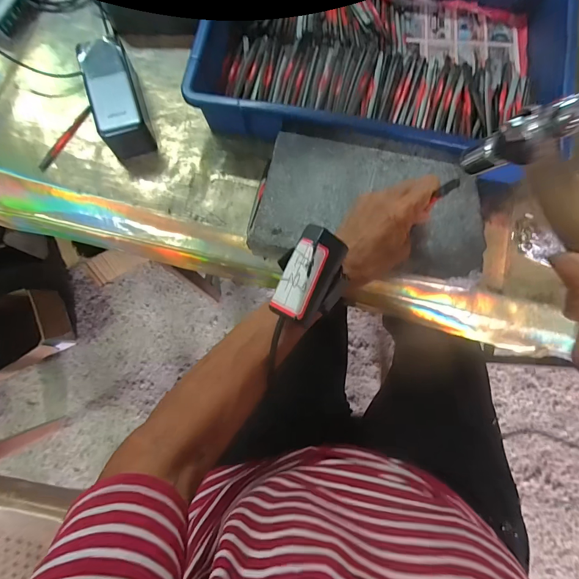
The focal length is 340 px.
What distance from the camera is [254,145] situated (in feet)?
1.419

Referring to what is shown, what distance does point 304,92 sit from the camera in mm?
416

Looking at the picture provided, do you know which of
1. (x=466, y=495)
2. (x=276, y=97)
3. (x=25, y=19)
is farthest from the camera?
(x=25, y=19)

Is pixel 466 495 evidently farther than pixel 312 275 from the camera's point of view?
Yes

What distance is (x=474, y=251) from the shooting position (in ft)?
1.184

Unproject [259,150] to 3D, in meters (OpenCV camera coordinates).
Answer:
(-0.038, -0.176, 0.432)

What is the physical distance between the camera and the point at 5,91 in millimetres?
443

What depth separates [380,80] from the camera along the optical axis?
16.12 inches

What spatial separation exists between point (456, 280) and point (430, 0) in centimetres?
40.4

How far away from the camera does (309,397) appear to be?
49.7 cm

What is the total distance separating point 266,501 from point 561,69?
1.756ft

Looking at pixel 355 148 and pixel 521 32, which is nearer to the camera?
pixel 355 148

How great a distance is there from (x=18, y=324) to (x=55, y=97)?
0.560 m

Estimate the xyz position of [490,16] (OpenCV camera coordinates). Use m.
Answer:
(0.275, -0.375, 0.467)

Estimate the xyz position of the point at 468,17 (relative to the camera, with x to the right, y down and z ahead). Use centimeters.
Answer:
(24.5, -37.3, 46.6)

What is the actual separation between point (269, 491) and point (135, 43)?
559mm

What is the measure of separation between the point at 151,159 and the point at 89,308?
0.650 m

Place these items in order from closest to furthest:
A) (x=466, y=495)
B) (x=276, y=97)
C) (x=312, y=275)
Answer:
1. (x=312, y=275)
2. (x=466, y=495)
3. (x=276, y=97)

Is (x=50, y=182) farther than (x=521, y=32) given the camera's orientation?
No

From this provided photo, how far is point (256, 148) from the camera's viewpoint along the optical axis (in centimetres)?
43.2

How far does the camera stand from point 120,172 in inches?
16.82

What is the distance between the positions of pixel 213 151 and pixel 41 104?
23.0cm

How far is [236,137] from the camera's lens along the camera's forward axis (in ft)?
1.433
